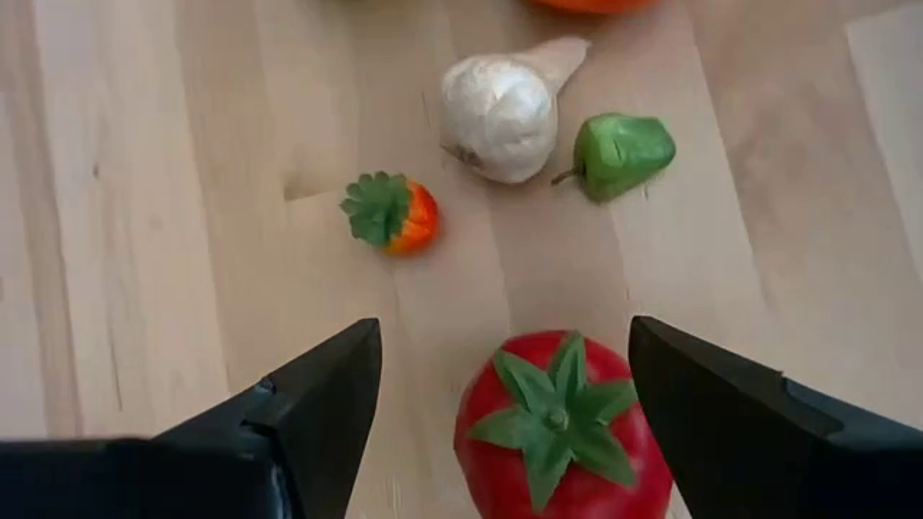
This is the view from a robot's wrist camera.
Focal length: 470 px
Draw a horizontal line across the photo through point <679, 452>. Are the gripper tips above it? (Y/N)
Y
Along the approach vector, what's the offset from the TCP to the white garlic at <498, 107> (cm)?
~6.7 cm
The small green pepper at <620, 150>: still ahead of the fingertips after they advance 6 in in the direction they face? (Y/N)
N
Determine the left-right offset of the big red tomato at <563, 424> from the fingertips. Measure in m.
right by 0.016 m
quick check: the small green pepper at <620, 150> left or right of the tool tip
right
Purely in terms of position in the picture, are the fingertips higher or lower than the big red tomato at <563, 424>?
higher
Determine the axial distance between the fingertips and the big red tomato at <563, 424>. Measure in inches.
~0.2 in
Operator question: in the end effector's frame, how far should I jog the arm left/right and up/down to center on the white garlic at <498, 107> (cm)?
right by 0.1 cm and up by 4.9 cm
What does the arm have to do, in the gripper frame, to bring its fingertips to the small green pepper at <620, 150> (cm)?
right by 4.4 cm, up by 3.5 cm and forward by 6.9 cm
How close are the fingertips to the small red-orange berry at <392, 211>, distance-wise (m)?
~0.086 m
